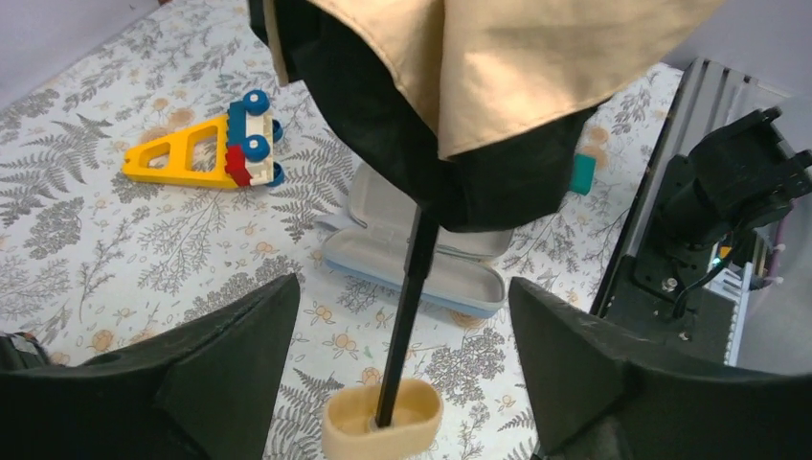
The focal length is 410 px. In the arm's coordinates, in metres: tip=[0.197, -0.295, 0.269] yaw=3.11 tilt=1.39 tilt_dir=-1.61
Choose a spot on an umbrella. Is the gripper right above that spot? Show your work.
Umbrella: at (517, 67)
Where the gripper would land: (401, 286)
Error right in the image: about 0.016 m
Error up in the image: about 0.006 m
Image right, in the arm's axes = (cos(yaw), sin(yaw)) = (cos(3.11), sin(3.11)) = (-1.000, 0.032)
Image up, in the arm's axes = (-sin(yaw), cos(yaw)) = (-0.032, -1.000)
Move = error right * image right + error up * image up = 0.016 * (-1.000, 0.032) + 0.006 * (-0.032, -1.000) = (-0.016, -0.005) m
Target = tip + move = (0.197, -0.295) + (-0.016, -0.005) = (0.181, -0.300) m
Length of the move = sqrt((-0.016)^2 + (-0.005)^2) = 0.017 m
Lined up (within 0.02 m)? 0.017 < 0.02, so yes
